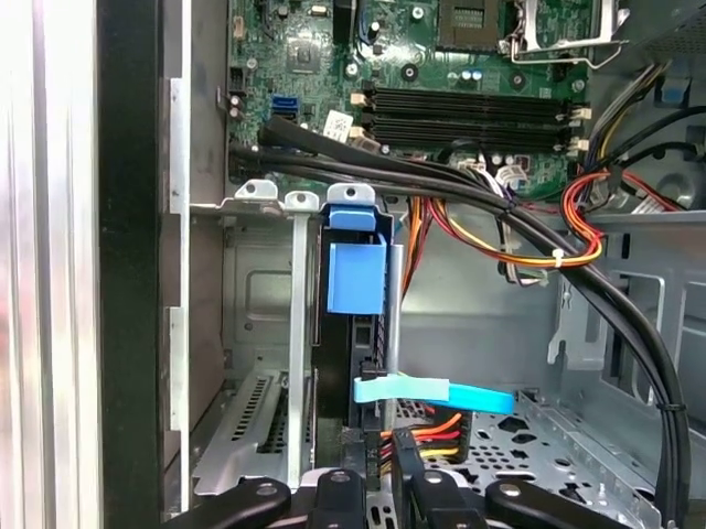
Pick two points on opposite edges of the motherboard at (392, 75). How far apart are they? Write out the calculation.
Physical size ≈ 22.9 cm
Edge pixels: (230, 45), (568, 108)
Size in the image = √((568 - 230)² + (108 - 45)²) = 344 px
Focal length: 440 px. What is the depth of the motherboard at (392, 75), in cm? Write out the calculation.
Distance from the camera = focal length × physical size / size in the image = 440 × 22.9 / 344 = 29.3 cm
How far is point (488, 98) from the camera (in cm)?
29.2
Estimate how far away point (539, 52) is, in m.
0.292
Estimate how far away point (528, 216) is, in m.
0.240
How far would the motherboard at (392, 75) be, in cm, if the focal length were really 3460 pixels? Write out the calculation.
Distance from the camera = focal length × physical size / size in the image = 3460 × 22.9 / 344 = 230.3 cm
